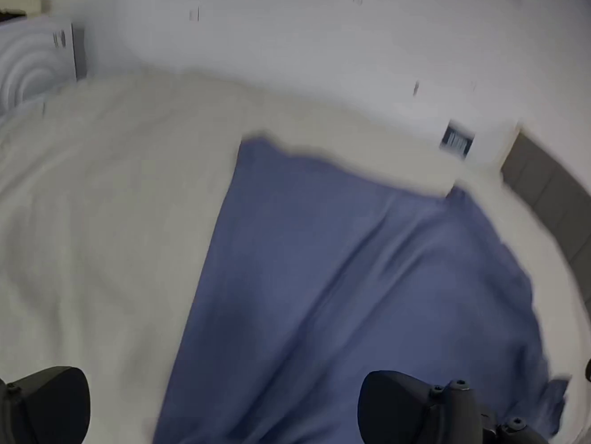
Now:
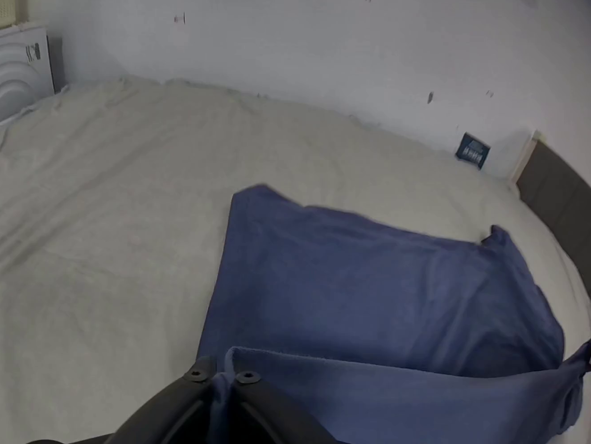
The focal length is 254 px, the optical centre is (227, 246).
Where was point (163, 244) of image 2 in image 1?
[196, 162]
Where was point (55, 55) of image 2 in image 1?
[77, 44]
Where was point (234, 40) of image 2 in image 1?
[241, 37]
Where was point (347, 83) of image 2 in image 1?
[339, 76]
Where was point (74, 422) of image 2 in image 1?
[131, 255]
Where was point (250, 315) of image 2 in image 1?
[258, 198]
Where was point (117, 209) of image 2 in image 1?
[160, 145]
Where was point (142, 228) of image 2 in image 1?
[180, 155]
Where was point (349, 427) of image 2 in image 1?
[332, 270]
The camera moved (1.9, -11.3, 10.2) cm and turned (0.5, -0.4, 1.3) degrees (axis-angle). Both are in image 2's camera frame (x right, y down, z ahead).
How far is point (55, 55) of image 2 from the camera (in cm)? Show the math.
Same point in image 1: (77, 44)
Lens distortion: too large to triangulate
Depth: about 81.6 cm
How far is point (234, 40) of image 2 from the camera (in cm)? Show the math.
Same point in image 1: (241, 37)
Lens distortion: too large to triangulate
Depth: about 71.2 cm
